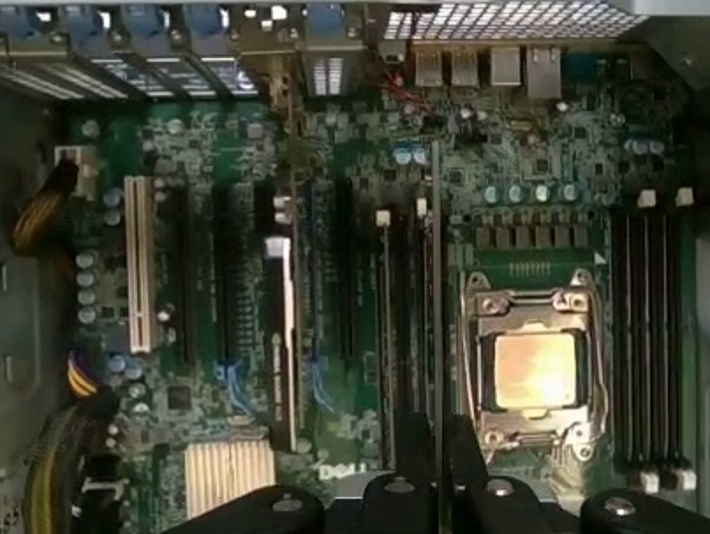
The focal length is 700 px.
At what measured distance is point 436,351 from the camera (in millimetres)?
360

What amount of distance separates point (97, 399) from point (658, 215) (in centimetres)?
28.6

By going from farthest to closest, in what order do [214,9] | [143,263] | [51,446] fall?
[143,263] → [51,446] → [214,9]

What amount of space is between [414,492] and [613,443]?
29.6 cm

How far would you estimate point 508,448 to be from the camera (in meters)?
0.37

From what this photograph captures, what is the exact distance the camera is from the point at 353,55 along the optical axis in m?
0.25

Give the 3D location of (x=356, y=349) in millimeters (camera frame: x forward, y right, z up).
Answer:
(361, 1, -42)

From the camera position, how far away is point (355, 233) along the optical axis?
35.5cm

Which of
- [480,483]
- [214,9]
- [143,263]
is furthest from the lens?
[143,263]

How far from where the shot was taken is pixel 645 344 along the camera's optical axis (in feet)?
1.20

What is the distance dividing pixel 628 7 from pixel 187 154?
0.22 meters

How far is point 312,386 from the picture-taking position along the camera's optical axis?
1.151ft

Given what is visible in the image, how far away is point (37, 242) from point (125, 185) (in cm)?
5.7

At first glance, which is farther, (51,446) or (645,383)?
(645,383)

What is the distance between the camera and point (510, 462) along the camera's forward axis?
36.7 cm

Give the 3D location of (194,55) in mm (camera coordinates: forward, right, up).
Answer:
(250, -58, 77)

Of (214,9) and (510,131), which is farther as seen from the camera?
(510,131)

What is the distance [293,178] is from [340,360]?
0.382 feet

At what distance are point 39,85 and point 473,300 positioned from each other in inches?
8.92

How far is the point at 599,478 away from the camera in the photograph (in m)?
0.37

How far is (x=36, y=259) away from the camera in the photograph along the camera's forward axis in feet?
1.06

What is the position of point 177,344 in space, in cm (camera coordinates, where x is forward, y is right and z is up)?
(35.4, -8.9, -3.8)

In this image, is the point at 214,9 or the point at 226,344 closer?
the point at 214,9
